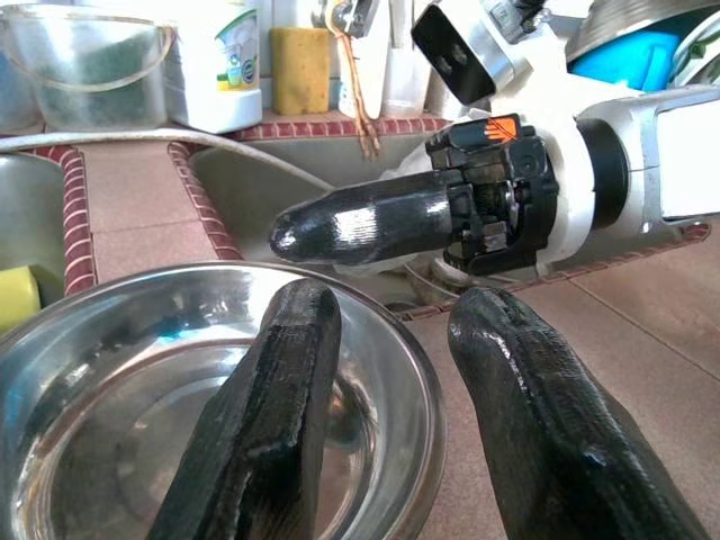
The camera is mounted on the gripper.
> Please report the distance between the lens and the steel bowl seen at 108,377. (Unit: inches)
6.4 in
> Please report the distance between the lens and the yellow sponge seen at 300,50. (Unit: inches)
19.5 in
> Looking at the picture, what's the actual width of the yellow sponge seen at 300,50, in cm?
6.5 cm
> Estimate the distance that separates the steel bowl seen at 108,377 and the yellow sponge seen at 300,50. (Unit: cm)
43.5 cm
